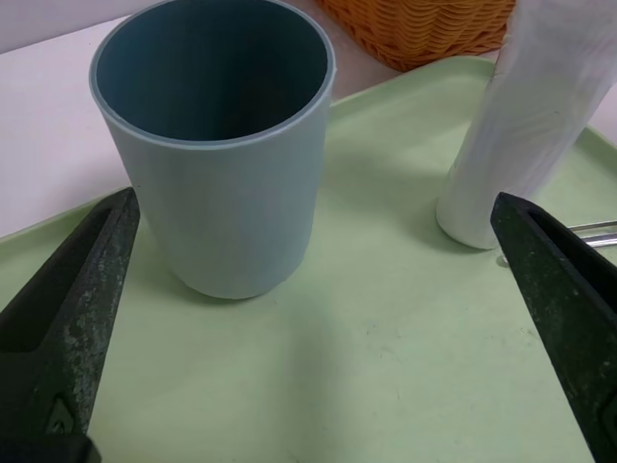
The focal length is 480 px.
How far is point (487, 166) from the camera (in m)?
0.186
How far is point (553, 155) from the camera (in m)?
0.176
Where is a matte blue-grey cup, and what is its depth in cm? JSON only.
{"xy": [225, 171], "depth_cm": 12.9}
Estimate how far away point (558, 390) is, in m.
0.189
